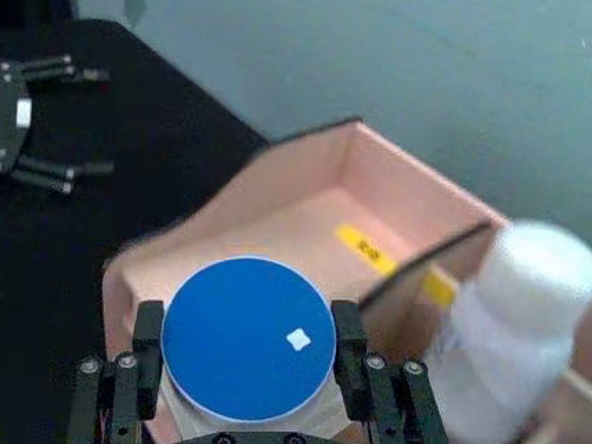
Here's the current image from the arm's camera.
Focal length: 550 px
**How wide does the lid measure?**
4.7 cm

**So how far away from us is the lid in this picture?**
14.8 cm

